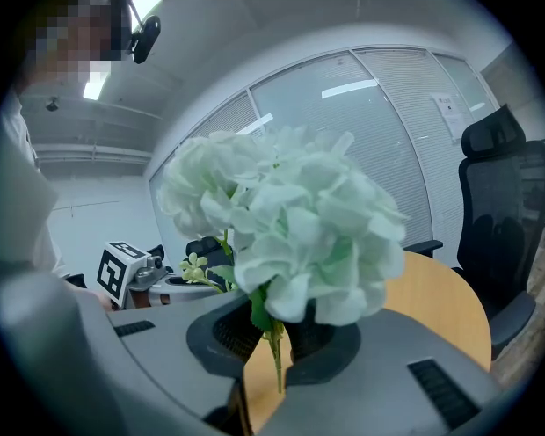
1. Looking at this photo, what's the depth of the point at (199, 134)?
49.3in
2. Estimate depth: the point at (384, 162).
28.6in
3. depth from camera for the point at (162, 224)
67.4in
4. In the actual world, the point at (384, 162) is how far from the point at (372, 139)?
7.4in
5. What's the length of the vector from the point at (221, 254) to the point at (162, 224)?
52.9in
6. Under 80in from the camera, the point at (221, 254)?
Yes
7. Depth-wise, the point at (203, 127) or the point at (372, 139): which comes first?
The point at (372, 139)
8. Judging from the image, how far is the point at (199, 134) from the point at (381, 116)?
69.1in
